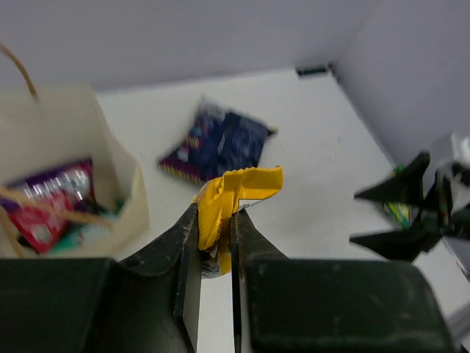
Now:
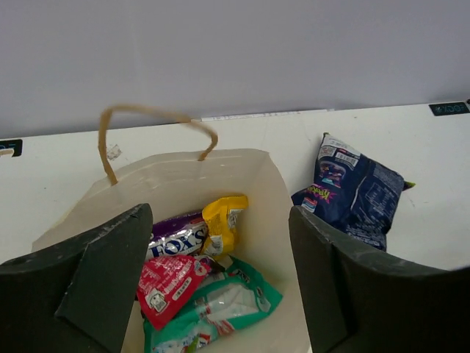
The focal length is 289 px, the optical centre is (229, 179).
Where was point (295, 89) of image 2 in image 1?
[168, 61]
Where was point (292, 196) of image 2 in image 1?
[172, 152]
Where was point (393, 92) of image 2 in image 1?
[259, 59]
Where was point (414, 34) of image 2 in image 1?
out of view
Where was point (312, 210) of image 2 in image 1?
[186, 158]
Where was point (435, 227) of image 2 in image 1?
[302, 165]
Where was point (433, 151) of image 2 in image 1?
[299, 106]
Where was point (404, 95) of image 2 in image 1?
[270, 62]
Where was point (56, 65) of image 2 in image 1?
out of view
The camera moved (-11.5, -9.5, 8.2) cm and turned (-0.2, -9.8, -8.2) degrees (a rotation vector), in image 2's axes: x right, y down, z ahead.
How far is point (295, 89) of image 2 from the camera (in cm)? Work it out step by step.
Match in image 1: (168, 61)
Lens distortion: small
With the camera's turn undone = (168, 61) rotated by (0.2, 9.8, 8.2) degrees = (235, 58)
Disparity in x = 235 − 295 = -60 px
Pixels from centre = 235 − 229 = 6 px
Depth = (focal length × move right − pixels from centre × move ahead) ÷ disparity = (289 × (-11.5) − 6 × 8.2) ÷ (-60) = (-3323.5 − 49.2) ÷ (-60) = -3372.7 ÷ (-60) = 56.2 cm
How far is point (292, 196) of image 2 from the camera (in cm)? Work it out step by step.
Match in image 1: (172, 152)
Lens distortion: small
With the camera's turn undone = (172, 152) rotated by (0.2, 9.8, 8.2) degrees = (226, 147)
Disparity in x = 226 − 292 = -66 px
Pixels from centre = 226 − 229 = -3 px
Depth = (focal length × move right − pixels from centre × move ahead) ÷ disparity = (289 × (-11.5) − (-3) × 8.2) ÷ (-66) = (-3323.5 − (-24.6)) ÷ (-66) = -3298.9 ÷ (-66) = 50.0 cm
